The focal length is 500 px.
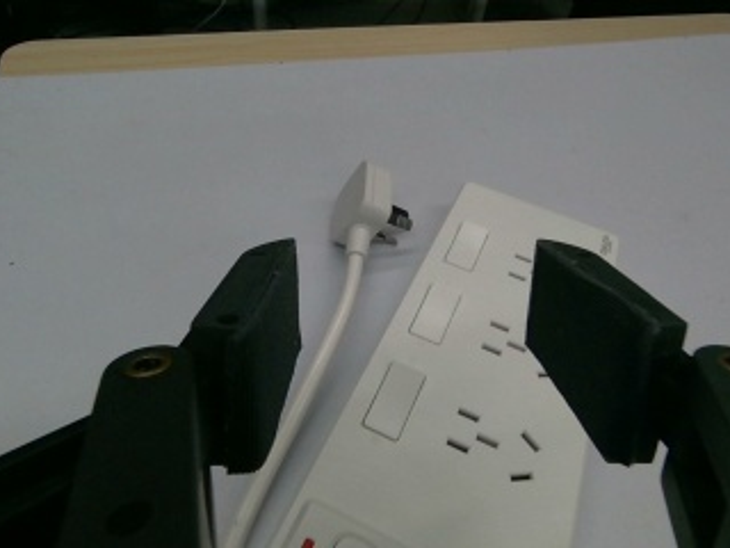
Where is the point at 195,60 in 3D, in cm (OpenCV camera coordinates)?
(-14.6, -18.4, 43.2)

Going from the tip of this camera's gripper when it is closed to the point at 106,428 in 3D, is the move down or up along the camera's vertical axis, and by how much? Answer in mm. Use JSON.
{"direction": "down", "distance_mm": 17}

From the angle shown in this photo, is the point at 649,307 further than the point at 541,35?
No

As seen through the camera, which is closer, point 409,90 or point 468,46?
point 409,90

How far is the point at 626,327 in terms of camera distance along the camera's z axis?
3.06 inches

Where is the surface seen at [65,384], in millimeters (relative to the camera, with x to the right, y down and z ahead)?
(-119, 44, 201)

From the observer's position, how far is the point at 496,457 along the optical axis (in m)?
0.17

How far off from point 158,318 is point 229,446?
163 mm

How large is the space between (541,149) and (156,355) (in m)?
0.32

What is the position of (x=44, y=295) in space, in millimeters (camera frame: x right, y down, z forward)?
(-144, 10, 226)

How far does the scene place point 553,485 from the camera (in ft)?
0.54

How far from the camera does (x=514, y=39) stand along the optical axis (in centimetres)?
51.5

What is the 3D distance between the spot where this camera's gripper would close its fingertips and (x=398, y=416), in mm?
81

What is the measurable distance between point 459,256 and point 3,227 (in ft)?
0.74

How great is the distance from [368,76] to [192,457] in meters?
0.36

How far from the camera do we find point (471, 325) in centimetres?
20.4

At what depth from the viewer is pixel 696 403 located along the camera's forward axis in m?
0.07

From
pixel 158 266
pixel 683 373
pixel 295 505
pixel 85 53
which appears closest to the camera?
pixel 683 373

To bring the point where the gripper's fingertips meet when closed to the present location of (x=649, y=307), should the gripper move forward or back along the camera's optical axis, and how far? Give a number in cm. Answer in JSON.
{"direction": "back", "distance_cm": 3.4}

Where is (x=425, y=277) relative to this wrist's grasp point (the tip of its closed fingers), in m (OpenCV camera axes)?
(0.013, -0.001, 0.108)

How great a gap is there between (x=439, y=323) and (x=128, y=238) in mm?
161

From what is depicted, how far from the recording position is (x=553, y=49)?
1.441 feet

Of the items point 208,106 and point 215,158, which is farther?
point 208,106

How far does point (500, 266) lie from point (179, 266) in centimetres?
15.4

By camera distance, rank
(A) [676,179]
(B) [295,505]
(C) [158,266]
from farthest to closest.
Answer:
(A) [676,179] → (C) [158,266] → (B) [295,505]

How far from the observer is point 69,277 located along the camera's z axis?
234 millimetres

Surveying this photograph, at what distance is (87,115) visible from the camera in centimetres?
31.4
